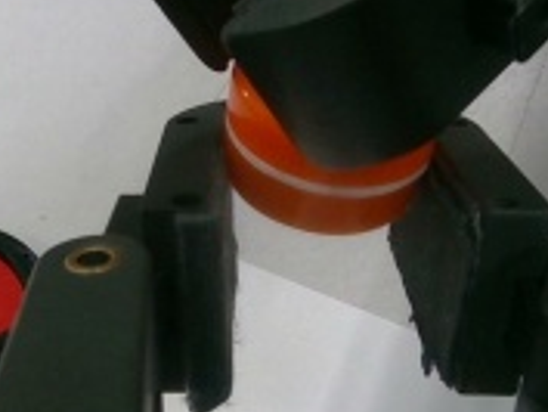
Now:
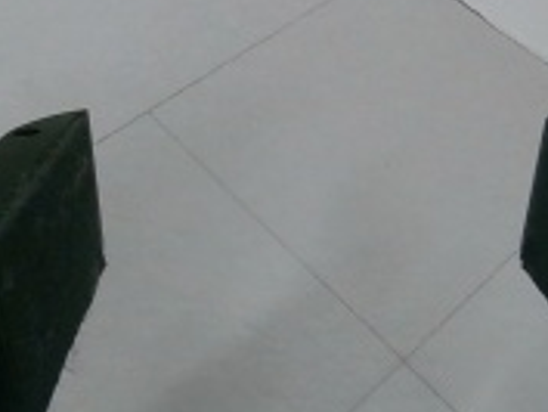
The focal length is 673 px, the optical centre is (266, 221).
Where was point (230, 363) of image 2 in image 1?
out of view
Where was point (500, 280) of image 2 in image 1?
out of view
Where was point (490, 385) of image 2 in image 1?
out of view
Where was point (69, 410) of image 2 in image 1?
out of view
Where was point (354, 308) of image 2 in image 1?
out of view
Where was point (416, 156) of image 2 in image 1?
out of view
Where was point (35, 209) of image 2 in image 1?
on the gripper
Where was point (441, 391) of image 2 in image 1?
out of view
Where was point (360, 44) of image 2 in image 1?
out of view
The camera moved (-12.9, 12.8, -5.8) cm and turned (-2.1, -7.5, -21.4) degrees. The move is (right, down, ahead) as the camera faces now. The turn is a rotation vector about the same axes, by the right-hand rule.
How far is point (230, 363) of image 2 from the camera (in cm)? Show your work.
In image 1: out of view, so can't triangulate
Estimated depth ≈ 14.0 cm
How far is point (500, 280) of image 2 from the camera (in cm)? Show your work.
In image 1: out of view, so can't triangulate
Estimated depth ≈ 15.4 cm
